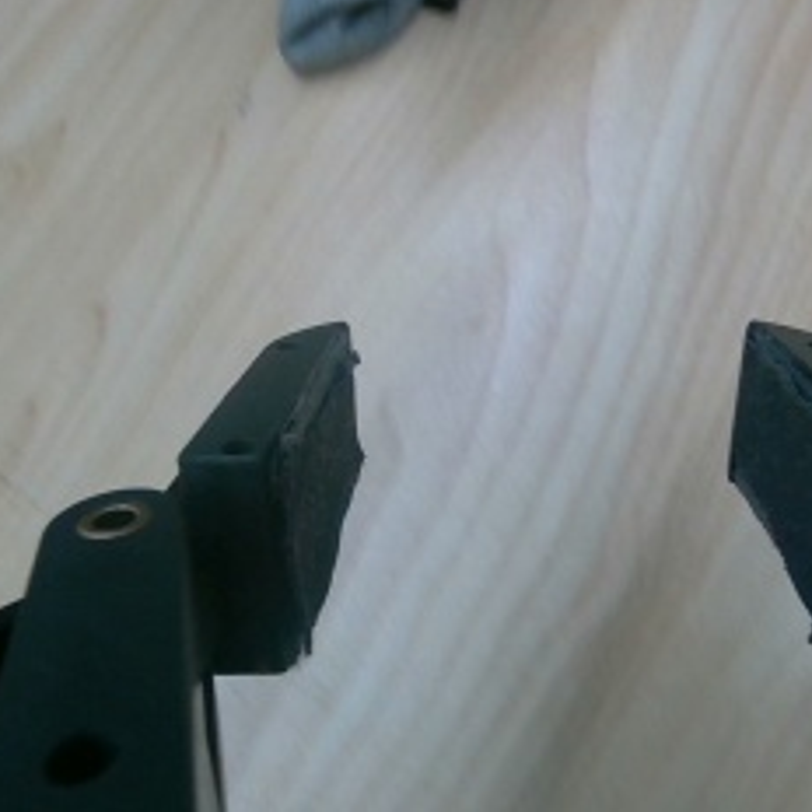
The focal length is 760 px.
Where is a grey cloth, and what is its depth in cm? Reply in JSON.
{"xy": [348, 8], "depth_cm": 22.2}
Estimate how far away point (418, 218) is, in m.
0.20
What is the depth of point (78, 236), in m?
0.23
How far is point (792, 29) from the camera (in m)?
0.20
